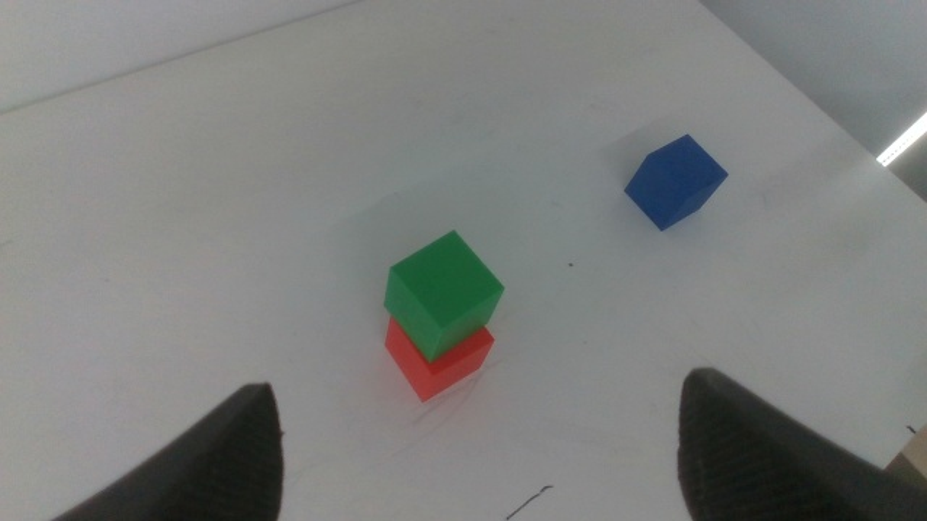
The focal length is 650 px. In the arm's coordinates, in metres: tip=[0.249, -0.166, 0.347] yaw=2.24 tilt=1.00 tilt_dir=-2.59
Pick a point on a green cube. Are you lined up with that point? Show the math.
Green cube: pixel (445, 288)
Spot straight below the gripper: below the picture
Gap right in the picture ~ 0.020 m
Gap up in the picture ~ 0.162 m
Picture right, in the arm's axes = (cos(yaw), sin(yaw)) = (cos(2.24), sin(2.24)) = (-0.620, 0.784)
Picture up, in the arm's axes = (-sin(yaw), cos(yaw)) = (-0.784, -0.620)
Move = gap right * picture right + gap up * picture up = 0.020 * (-0.620, 0.784) + 0.162 * (-0.784, -0.620) = (-0.139, -0.085) m
New position = tip + move = (0.249, -0.166) + (-0.139, -0.085) = (0.110, -0.251) m
Length of the move = sqrt((-0.139)**2 + (-0.085)**2) = 0.163 m
Lined up (within 0.02 m)? 0.163 >= 0.02, so no
